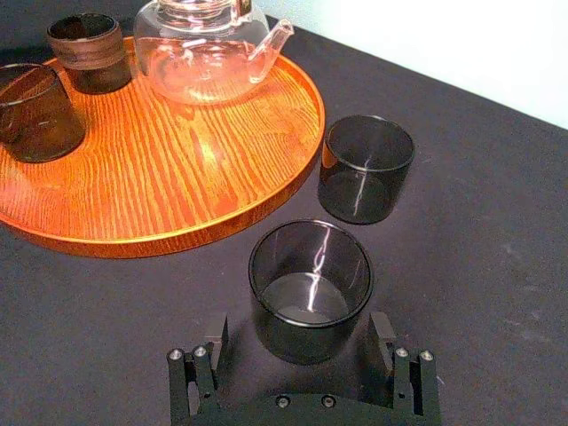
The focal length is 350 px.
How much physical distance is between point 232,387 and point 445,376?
4.88 inches

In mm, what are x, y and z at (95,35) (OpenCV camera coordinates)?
(-214, -206, 388)

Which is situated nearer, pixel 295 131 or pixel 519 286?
pixel 519 286

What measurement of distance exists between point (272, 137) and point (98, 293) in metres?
0.202

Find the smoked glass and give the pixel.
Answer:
(310,276)

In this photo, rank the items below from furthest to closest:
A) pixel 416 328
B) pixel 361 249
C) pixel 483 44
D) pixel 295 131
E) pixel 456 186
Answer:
pixel 483 44 > pixel 295 131 > pixel 456 186 > pixel 416 328 > pixel 361 249

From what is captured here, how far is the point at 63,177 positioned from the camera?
0.972 ft

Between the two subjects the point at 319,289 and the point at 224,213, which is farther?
the point at 224,213

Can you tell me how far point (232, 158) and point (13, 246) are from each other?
18.1 centimetres

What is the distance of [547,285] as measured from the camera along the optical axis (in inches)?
9.58

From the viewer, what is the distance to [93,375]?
198mm

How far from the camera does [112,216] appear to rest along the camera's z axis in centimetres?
27.0

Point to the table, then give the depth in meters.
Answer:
(470,267), 0.252 meters

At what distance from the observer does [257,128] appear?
34.9cm

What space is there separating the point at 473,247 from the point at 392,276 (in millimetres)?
72

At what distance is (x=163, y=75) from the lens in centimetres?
34.3

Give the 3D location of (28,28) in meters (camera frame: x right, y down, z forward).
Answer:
(-0.364, -0.269, 0.491)

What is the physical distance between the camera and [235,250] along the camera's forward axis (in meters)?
0.256

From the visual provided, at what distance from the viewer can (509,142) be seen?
34.9 cm

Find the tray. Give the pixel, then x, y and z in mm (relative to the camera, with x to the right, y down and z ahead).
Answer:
(178, 151), at (-99, -62, 324)
